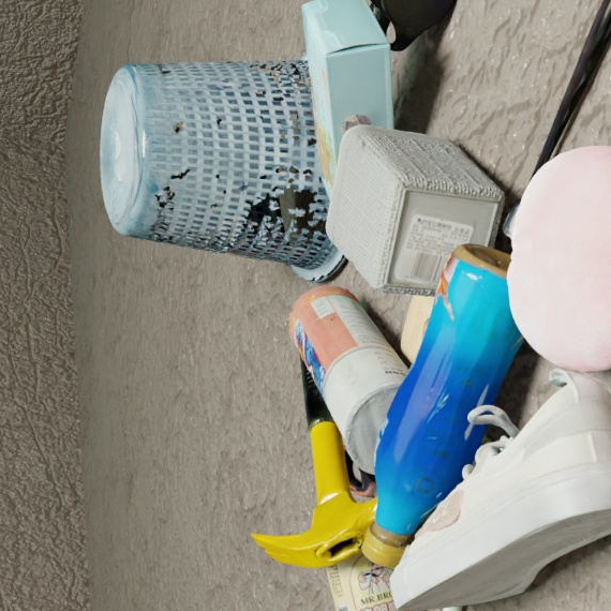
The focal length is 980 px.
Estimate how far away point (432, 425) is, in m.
0.598
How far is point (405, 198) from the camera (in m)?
0.624
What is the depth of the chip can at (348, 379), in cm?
77.5
